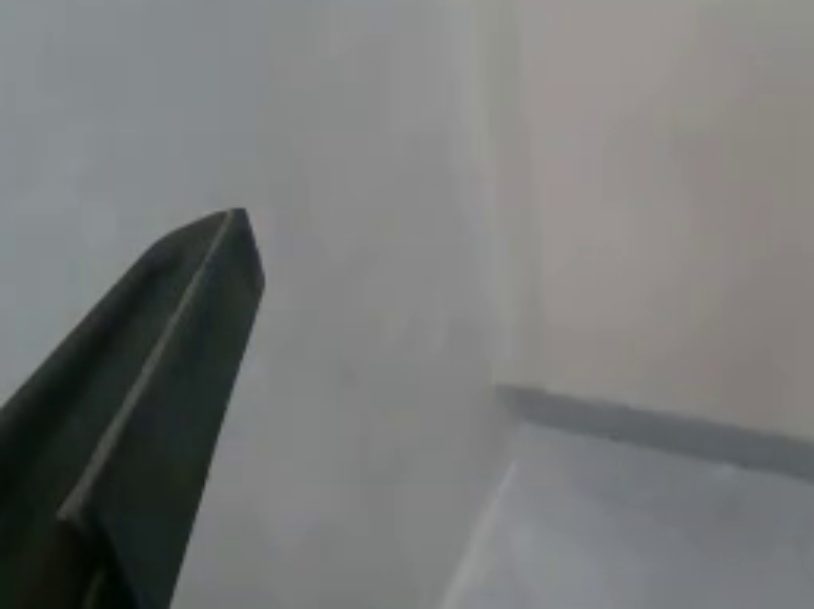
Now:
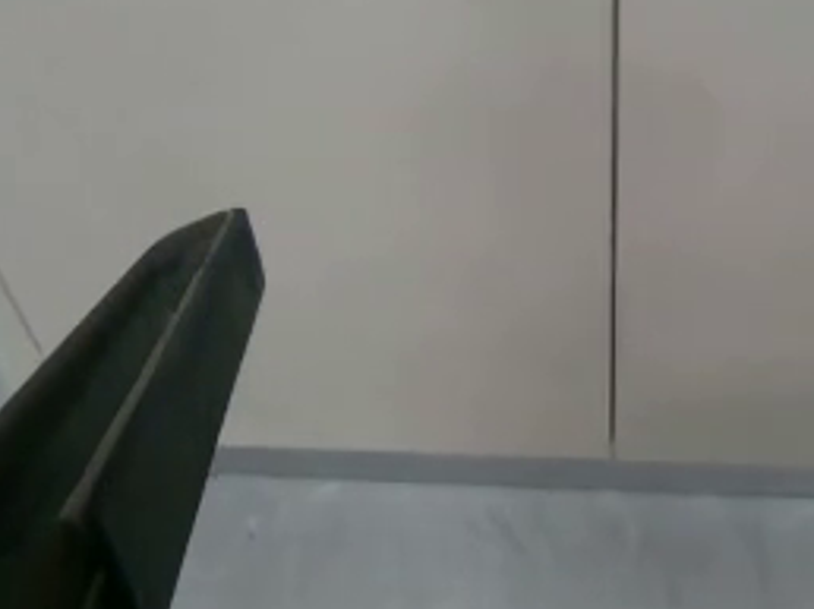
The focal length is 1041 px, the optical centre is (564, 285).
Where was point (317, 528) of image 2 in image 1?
[714, 505]
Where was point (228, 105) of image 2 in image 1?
[788, 108]
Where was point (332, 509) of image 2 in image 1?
[728, 490]
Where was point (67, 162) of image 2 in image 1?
[624, 143]
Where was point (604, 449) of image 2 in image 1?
out of view
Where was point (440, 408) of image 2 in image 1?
out of view
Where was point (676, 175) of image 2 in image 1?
out of view
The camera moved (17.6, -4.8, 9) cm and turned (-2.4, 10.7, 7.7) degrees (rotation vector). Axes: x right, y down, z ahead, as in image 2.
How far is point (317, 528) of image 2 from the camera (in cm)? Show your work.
In image 1: (714, 505)
Lens distortion: small
Without the rotation = (714, 505) rotated by (2.4, -10.7, -7.7) degrees = (543, 449)
Shift in x = 543 - 317 = 226 px
Pixels from centre = 543 - 564 = -21 px
Depth = (focal length * move right - pixels from centre * move ahead) / shift = (1041 * 17.6 - (-21) * 9) / 226 = (18321.6 - (-189)) / 226 = 18510.6 / 226 = 81.9 cm
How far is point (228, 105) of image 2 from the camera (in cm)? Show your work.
In image 1: (788, 108)
Lens distortion: small
Without the rotation = (788, 108) rotated by (2.4, -10.7, -7.7) degrees = (564, 52)
Shift in x = 564 - 228 = 336 px
Pixels from centre = 564 - 564 = 0 px
Depth = (focal length * move right - pixels from centre * move ahead) / shift = (1041 * 17.6 - 0 * 9) / 336 = (18321.6 - 0) / 336 = 18321.6 / 336 = 54.5 cm
